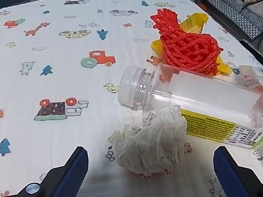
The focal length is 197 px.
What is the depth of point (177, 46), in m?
0.189
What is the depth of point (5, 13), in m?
0.310
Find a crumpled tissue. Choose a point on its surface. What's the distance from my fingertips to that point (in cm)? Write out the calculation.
Where the fingertips would meet: at (148, 149), depth ~ 13.1 cm
Crumpled tissue: at (150, 144), depth ~ 12.9 cm
Forward = object depth - fingertip depth = 12.9 - 13.1 = -0.2 cm
Right of the fingertips ~ 0.1 cm
Down from the fingertips ~ -0.4 cm
Total distance = sqrt(forward**2 + right**2 + down**2) = sqrt((-0.2)**2 + 0.1**2 + (-0.4)**2) = 0.5 cm
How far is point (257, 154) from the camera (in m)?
0.188
